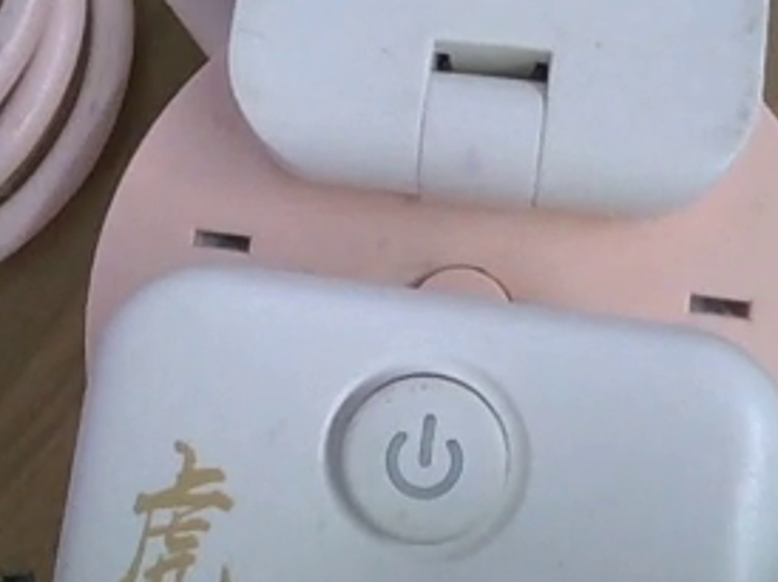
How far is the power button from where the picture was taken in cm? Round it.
roughly 9 centimetres
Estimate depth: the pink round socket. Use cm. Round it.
roughly 14 centimetres
